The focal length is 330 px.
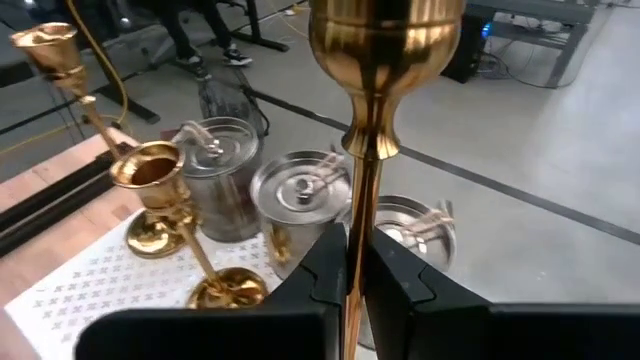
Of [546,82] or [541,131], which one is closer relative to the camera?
[541,131]

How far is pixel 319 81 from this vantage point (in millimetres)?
2790

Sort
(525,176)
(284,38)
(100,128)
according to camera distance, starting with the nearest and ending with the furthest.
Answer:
(100,128)
(525,176)
(284,38)

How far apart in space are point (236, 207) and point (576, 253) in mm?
1777

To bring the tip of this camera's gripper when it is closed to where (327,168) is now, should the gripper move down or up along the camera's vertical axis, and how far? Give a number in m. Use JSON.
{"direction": "up", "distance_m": 0.029}

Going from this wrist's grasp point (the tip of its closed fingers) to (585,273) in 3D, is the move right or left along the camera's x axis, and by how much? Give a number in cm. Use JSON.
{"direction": "right", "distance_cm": 115.8}

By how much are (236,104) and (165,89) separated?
113.8cm

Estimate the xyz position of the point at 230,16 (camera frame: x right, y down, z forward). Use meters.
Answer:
(-1.007, -1.784, 3.466)

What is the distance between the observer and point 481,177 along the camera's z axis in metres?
1.869

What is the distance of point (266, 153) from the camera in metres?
2.106

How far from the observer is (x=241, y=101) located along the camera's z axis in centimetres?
186.8

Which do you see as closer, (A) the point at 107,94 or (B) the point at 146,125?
(B) the point at 146,125

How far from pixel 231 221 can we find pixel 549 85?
307.6 centimetres

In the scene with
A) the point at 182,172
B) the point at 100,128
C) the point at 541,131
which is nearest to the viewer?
the point at 182,172

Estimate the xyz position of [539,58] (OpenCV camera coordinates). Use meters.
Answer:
(1.896, -1.083, 2.811)

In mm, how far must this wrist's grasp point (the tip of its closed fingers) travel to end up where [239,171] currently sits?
175

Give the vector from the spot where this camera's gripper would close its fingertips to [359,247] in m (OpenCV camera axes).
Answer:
(-0.001, -0.001, -0.021)

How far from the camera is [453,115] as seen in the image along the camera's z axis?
2339mm

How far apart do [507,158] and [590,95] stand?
3.884 feet

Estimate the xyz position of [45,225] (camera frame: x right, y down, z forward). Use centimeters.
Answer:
(-45.5, 7.2, 52.2)

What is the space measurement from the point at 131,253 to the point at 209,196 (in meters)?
0.108

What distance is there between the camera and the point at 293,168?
10.09 inches

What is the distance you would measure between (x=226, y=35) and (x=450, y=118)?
1.890 meters

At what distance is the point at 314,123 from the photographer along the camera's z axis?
7.664 feet

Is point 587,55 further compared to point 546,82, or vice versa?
point 587,55

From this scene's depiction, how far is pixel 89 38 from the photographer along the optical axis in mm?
1918

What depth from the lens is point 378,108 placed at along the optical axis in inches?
2.95
